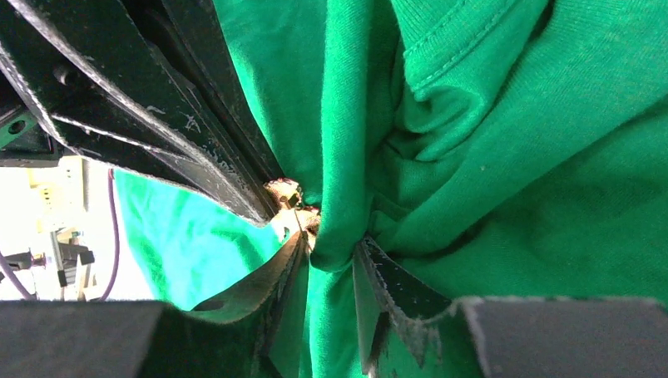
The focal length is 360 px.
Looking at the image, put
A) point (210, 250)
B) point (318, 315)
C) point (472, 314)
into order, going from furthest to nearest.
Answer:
point (210, 250) > point (318, 315) > point (472, 314)

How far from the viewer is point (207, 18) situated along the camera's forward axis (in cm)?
10.6

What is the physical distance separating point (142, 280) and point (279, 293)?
450 millimetres

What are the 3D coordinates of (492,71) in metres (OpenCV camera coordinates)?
(0.040, -0.030, 0.091)

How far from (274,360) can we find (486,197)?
0.225 feet

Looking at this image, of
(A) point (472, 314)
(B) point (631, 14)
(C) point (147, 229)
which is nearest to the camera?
(A) point (472, 314)

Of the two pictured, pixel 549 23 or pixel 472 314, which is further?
pixel 549 23

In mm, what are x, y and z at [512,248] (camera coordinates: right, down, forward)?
(54, 18, 107)

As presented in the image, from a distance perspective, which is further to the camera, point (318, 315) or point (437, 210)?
point (318, 315)

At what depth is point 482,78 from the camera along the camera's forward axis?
3.58 inches

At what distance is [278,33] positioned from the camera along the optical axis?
16.2 cm

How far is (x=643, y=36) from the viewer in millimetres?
76

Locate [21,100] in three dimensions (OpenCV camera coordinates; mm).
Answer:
(-104, -29, 118)

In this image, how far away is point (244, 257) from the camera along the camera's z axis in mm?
239

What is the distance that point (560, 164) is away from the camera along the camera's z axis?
9.9cm

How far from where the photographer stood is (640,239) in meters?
0.087

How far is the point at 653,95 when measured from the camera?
0.257 ft

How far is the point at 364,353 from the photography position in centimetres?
10.5

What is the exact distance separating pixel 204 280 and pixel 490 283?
254 millimetres

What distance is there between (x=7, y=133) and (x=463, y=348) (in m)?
0.152

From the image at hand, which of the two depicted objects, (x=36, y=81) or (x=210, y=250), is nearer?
(x=36, y=81)

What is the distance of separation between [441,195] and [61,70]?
0.118 metres

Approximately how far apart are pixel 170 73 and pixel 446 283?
10.4 cm
